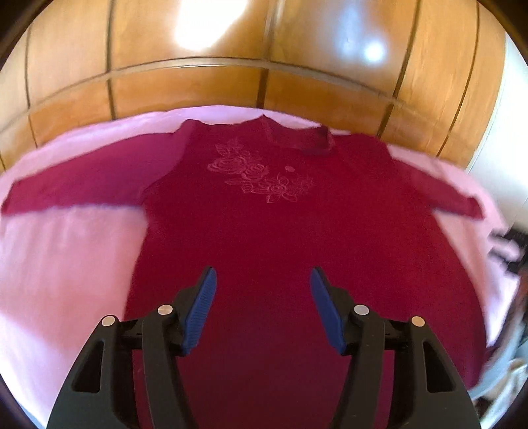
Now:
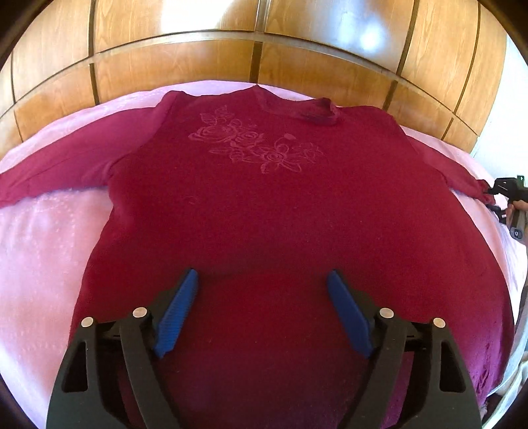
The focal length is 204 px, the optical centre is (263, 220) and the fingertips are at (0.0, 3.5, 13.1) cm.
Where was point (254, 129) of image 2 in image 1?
[260, 161]
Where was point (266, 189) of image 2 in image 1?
[271, 217]
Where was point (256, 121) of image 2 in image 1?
[263, 153]
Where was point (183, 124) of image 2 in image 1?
[201, 155]
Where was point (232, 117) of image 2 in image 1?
[242, 149]
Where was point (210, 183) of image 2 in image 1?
[227, 210]
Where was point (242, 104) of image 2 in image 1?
[251, 136]
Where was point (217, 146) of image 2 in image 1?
[231, 177]
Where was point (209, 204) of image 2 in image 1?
[226, 228]
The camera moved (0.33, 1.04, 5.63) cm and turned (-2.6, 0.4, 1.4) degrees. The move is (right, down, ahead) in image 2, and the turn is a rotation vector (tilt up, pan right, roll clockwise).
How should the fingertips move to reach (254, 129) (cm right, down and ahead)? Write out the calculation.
Same point in image 1: (260, 161)
Lens distortion: too large to triangulate
Depth ≈ 21.0 cm
Right of the camera ≈ -1.0 cm
Down from the camera ≈ -10.2 cm
From the fingertips = (right, down, depth) - fingertips = (-1.0, -10.2, 21.0) - (0.0, 3.5, 13.1) = (-1.0, -13.7, 7.9) cm
Between the fingers? no
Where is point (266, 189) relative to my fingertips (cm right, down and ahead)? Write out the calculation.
Same point in image 1: (271, 217)
Lens distortion: small
Without the rotation = (271, 217) rotated by (2.6, -0.4, -1.4) degrees = (269, 208)
Shift in y = 208 - 189 = 19 px
Pixels from centre = 208 - 220 = -12 px
Depth = (focal length × move down - pixels from centre × move ahead) / shift = (204 × 1.04 - (-12) × 5.63) / 19 = (212.16 - (-67.56)) / 19 = 279.72 / 19 = 14.7 cm
Right of the camera = (x - centre x) × depth / focal length = (266 - 263) × 14.7 / 204 = 0.2 cm
Down from the camera = (y - centre y) × depth / focal length = (189 - 220) × 14.7 / 204 = -2.2 cm
From the fingertips = (right, down, depth) - fingertips = (0.2, -2.2, 14.7) - (0.0, 3.5, 13.1) = (0.2, -5.7, 1.6) cm
Between the fingers? no
